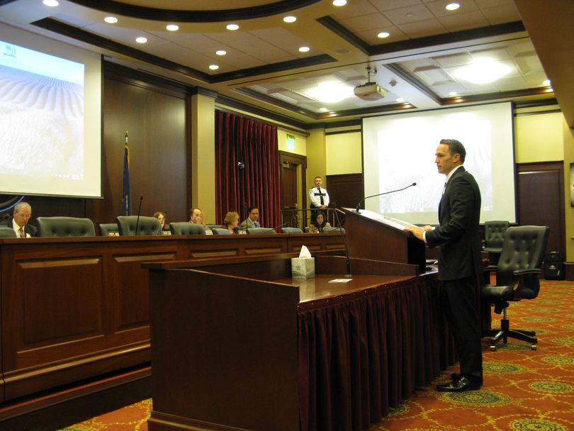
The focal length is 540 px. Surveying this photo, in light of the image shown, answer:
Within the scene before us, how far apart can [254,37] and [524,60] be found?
175 inches

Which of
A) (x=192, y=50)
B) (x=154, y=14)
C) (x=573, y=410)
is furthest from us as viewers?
(x=192, y=50)

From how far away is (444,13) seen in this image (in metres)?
6.78

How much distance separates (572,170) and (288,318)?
389 inches

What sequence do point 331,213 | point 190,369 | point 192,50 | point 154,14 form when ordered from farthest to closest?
point 331,213
point 192,50
point 154,14
point 190,369

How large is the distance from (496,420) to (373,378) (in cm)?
65

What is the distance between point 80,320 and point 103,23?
4.79 meters

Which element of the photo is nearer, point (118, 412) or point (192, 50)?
point (118, 412)

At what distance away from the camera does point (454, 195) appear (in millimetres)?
3070

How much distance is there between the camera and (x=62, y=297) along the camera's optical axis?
2.89 metres

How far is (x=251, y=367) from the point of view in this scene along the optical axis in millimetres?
2070

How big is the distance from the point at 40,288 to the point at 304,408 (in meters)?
1.61

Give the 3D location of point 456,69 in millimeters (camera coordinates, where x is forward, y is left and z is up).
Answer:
(9203, -2884, 2485)

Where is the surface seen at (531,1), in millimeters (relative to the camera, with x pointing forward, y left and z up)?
(4383, -1984, 1742)

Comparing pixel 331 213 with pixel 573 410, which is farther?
pixel 331 213

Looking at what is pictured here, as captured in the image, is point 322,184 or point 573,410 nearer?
point 573,410

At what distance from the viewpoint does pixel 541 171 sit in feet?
36.0

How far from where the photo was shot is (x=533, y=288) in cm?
444

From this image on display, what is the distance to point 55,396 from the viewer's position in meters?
2.67

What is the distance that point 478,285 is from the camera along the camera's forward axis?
3.72 metres

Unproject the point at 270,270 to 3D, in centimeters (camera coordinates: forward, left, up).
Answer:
(300, 9, -31)

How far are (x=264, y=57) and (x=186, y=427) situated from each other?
6.82 m

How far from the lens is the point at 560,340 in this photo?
4461 mm
